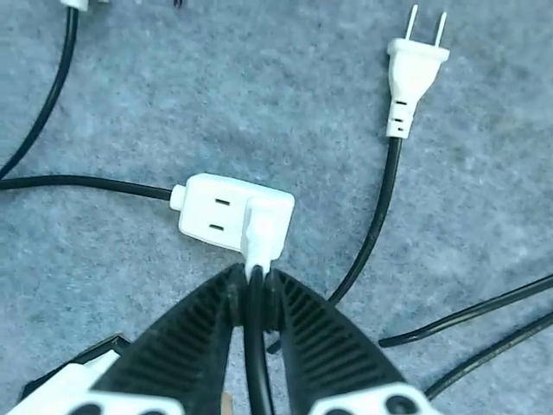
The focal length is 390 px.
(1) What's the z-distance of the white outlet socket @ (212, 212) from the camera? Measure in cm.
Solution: 17.7 cm
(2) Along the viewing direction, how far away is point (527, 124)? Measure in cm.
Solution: 17.1 cm
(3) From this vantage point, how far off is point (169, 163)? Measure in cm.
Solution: 19.3 cm
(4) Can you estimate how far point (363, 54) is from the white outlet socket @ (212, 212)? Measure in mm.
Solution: 98 mm
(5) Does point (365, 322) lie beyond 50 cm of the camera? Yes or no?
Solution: no
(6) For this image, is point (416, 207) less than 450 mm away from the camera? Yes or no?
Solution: yes
